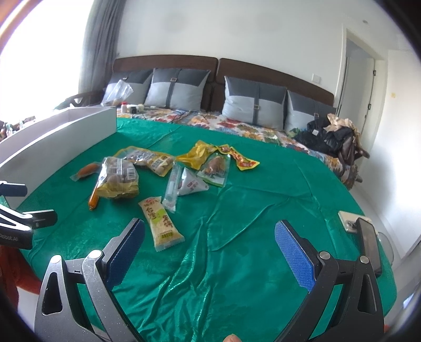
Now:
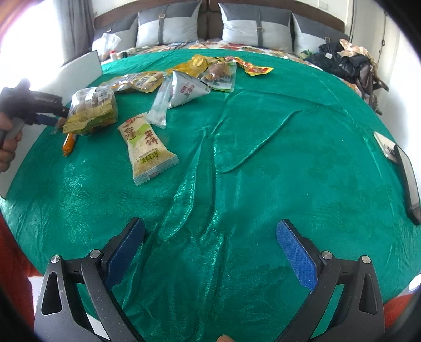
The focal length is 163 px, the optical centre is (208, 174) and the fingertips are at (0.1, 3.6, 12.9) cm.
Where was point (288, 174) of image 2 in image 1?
[254, 254]
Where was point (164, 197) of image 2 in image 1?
[174, 261]
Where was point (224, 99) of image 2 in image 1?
[217, 194]
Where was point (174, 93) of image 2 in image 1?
[182, 185]
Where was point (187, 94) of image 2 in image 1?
[192, 188]
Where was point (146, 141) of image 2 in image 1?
[164, 223]
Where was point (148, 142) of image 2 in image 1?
[165, 224]
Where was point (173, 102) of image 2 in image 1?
[180, 192]
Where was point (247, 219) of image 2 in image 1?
[225, 279]
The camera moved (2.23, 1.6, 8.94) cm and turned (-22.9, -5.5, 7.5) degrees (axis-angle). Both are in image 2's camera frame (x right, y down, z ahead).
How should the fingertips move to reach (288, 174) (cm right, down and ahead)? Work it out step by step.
Same point in image 1: (254, 254)
Lens distortion: noticeable, but triangulation still works here
With the camera's turn undone = (254, 254) rotated by (22.9, 5.5, -7.5) degrees = (272, 178)
Shift in x = 272 - 288 = -16 px
Pixels from centre = 272 - 208 = 64 px
Depth = (focal length * move right - pixels from centre * move ahead) / shift = (163 * 2.23 - 64 * 8.94) / (-16) = (363.49 - 572.16) / (-16) = -208.67 / (-16) = 13.0 cm
Right of the camera: about 7.0 cm
Down from the camera: about 0.0 cm
Offset = (right, down, depth) - fingertips = (7.0, 0.0, 13.0) - (0.1, 3.6, 12.9) = (6.9, -3.6, 0.1) cm
If I closed now, would that point be between the fingertips? no
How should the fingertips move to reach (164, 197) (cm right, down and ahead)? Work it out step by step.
Same point in image 1: (174, 261)
Lens distortion: noticeable, but triangulation still works here
With the camera's turn undone = (174, 261) rotated by (22.9, 5.5, -7.5) degrees = (199, 191)
Shift in x = 199 - 164 = 35 px
Pixels from centre = 199 - 208 = -9 px
Depth = (focal length * move right - pixels from centre * move ahead) / shift = (163 * 2.23 - (-9) * 8.94) / 35 = (363.49 - (-80.46)) / 35 = 443.95 / 35 = 12.7 cm
Right of the camera = (x - centre x) * depth / focal length = (164 - 208) * 12.7 / 163 = -3.4 cm
Down from the camera = (y - centre y) * depth / focal length = (197 - 174) * 12.7 / 163 = 1.8 cm
Offset = (right, down, depth) - fingertips = (-3.4, 1.8, 12.7) - (0.1, 3.6, 12.9) = (-3.5, -1.8, -0.2) cm
If I closed now, would that point be between the fingertips? maybe
